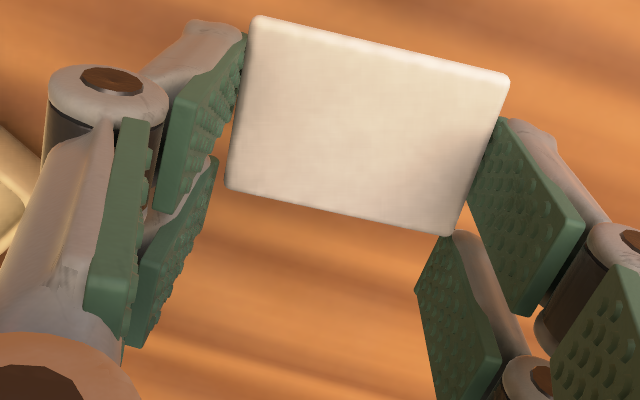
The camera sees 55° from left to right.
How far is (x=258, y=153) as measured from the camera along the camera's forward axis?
13.4 cm

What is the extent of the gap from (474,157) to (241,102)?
52 mm

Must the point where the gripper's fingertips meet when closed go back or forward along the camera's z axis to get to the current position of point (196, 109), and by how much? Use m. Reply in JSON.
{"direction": "back", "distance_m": 0.040}

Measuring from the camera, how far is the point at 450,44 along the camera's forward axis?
0.634 ft

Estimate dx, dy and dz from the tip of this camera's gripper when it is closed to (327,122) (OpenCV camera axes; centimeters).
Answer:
(-0.3, -1.8, 0.1)

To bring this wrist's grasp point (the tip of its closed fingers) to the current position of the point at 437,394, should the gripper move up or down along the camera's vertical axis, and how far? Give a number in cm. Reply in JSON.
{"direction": "down", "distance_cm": 3.8}

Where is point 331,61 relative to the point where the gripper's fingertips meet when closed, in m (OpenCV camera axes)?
(-0.002, -0.030, -0.005)

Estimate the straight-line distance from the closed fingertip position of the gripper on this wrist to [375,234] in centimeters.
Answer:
10.0

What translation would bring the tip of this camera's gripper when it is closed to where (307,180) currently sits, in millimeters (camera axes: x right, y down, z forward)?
(-7, -6, 8)

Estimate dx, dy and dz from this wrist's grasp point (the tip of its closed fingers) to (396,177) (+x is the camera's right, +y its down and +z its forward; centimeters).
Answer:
(1.3, -0.7, 0.6)

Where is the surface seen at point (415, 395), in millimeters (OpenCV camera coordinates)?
(42, 85, 266)

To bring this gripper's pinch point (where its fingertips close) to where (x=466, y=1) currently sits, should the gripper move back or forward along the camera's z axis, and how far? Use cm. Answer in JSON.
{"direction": "forward", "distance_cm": 5.8}

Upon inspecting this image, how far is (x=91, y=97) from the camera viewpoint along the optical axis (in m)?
0.078

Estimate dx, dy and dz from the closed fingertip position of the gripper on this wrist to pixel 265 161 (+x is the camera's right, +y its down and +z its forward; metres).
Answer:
(-0.016, -0.010, 0.006)

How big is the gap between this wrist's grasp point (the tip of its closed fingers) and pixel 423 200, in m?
0.021

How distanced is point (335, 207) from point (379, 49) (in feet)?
0.122

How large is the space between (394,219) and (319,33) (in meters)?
0.046

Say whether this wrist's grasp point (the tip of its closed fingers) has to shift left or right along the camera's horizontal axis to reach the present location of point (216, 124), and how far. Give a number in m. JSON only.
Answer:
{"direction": "left", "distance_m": 0.023}

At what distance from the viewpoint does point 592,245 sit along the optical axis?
0.092m

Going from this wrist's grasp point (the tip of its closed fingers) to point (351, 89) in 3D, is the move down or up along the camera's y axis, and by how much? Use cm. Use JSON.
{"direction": "up", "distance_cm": 2.5}
